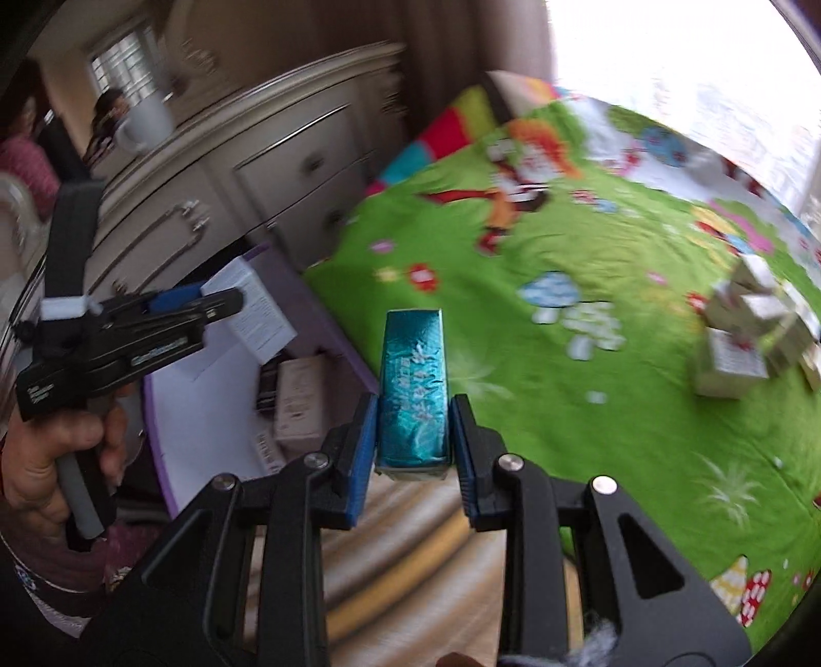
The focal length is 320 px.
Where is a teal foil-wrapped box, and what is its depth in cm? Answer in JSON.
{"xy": [411, 445], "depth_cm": 10.2}
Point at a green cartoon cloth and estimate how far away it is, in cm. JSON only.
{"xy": [568, 293], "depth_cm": 25.9}
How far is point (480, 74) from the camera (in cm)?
32.1
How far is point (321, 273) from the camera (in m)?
0.309
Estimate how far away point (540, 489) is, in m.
0.063
